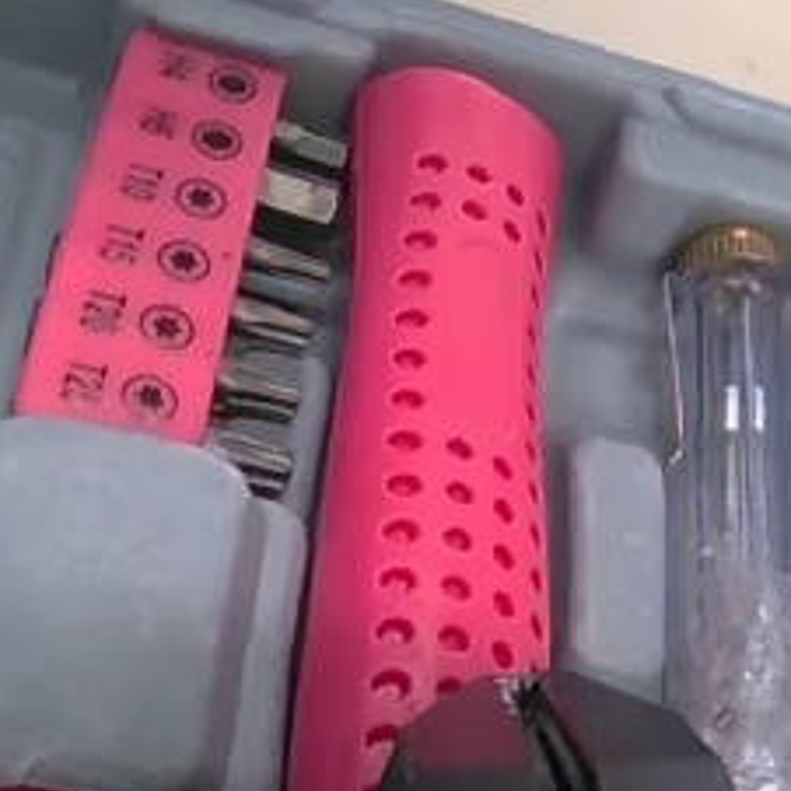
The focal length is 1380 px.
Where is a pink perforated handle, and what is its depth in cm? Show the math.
Position in the image: (435, 449)
Endpoints: (321, 492), (547, 515)
Size in pixels = √((547 − 321)² + (515 − 492)²) = 227 px
Physical size ≈ 1.9 cm
Depth = focal length × physical size / size in pixels = 1380 × 1.9 / 227 = 11.6 cm
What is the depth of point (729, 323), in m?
0.135
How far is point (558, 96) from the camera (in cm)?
13.9
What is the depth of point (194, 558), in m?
0.105
